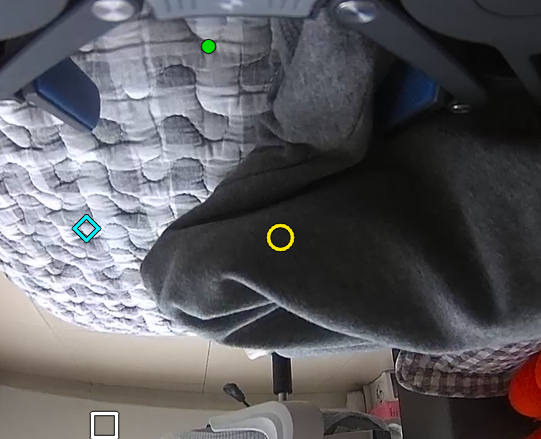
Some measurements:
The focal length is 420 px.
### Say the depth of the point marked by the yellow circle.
Roughly 4.8in.

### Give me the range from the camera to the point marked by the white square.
Roughly 72.5in.

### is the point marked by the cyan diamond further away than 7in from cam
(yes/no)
Yes.

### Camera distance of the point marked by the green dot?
Roughly 5.8in.

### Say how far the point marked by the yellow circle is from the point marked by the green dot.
Roughly 3.2in.

